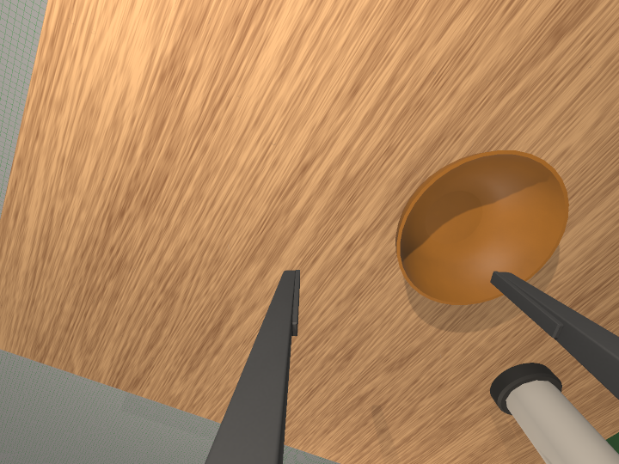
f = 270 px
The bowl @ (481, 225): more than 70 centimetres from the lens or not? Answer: Nope.
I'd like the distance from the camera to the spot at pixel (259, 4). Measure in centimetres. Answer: Around 21.1 centimetres.
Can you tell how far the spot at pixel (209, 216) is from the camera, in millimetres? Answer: Around 280 millimetres.
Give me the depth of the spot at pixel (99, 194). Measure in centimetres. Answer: Around 26.7 centimetres.
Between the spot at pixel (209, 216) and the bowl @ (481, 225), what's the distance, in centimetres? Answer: Around 28.6 centimetres.
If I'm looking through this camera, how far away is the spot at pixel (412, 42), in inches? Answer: Around 8.8 inches.
